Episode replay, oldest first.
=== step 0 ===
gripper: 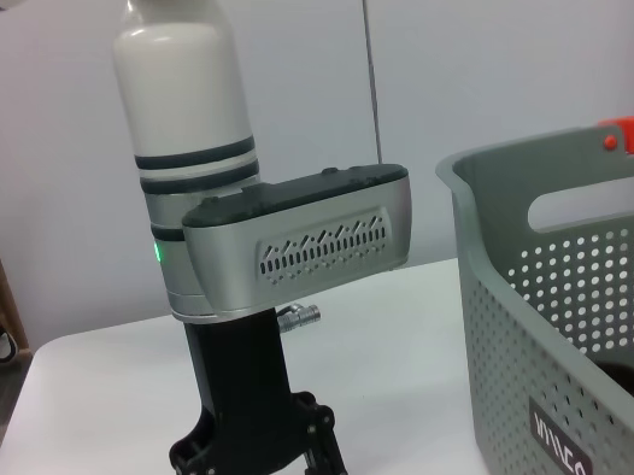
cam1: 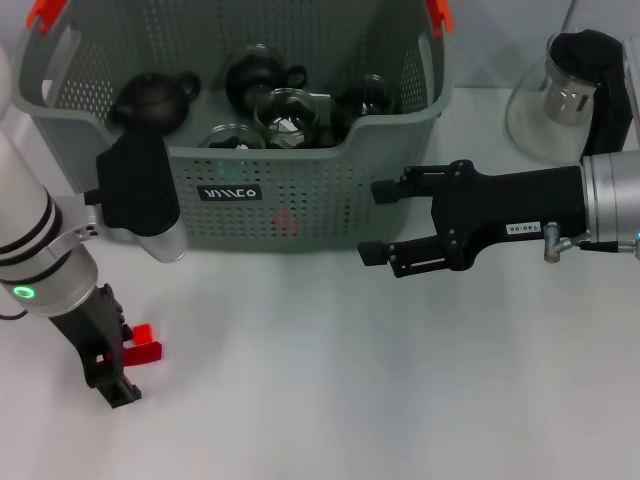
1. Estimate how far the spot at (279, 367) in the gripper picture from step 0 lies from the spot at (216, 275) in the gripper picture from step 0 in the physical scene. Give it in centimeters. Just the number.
7.0
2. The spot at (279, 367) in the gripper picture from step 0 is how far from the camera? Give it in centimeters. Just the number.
37.3
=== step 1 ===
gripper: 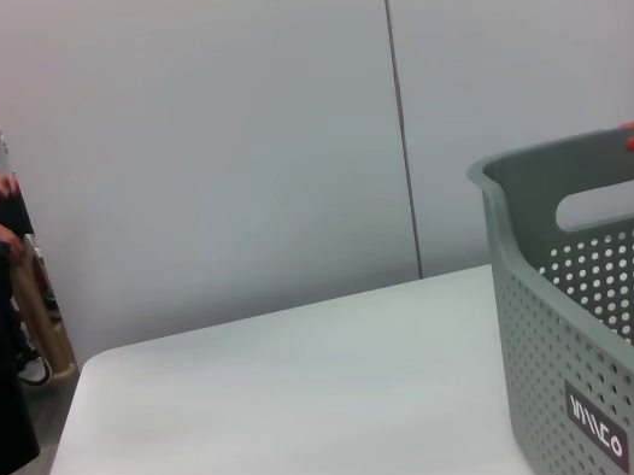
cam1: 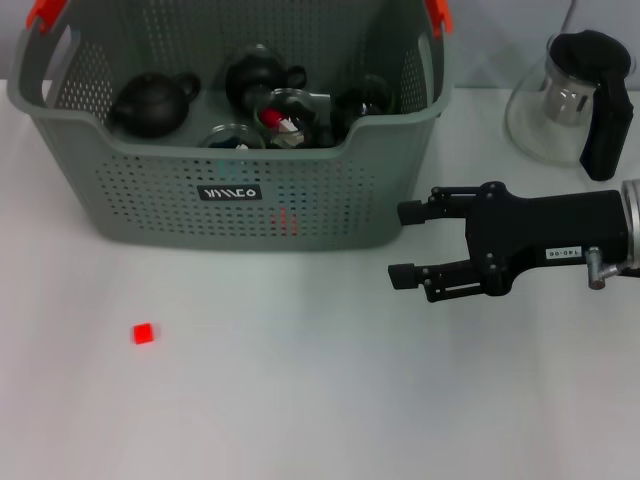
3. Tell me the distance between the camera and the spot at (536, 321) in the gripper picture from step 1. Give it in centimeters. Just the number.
37.4
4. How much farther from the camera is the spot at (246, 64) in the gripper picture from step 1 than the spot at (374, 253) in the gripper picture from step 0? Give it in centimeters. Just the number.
37.6
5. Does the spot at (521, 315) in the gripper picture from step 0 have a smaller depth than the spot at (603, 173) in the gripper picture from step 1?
yes
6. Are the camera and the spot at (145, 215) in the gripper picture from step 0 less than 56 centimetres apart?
no
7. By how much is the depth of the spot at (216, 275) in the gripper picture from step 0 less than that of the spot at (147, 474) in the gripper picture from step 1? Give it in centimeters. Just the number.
21.1
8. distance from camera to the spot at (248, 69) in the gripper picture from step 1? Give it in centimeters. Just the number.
74.0
